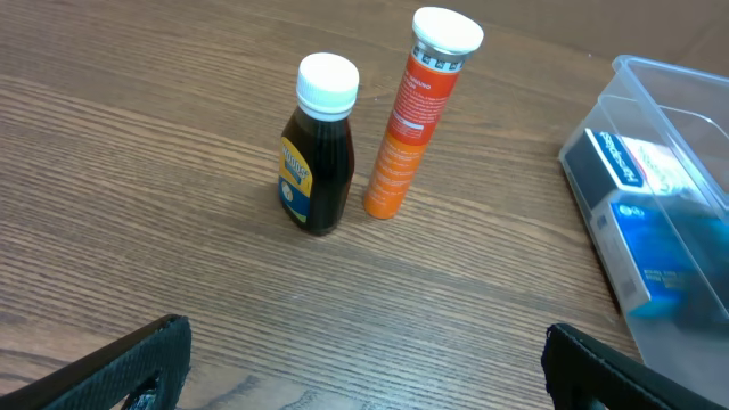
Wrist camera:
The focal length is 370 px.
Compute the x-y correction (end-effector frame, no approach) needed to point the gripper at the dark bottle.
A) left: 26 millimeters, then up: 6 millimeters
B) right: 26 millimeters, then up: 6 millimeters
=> A
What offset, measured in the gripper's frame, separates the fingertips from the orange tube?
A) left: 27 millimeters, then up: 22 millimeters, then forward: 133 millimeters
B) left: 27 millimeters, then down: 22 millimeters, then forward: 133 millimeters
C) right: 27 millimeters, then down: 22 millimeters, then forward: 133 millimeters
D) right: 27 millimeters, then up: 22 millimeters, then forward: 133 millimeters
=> D
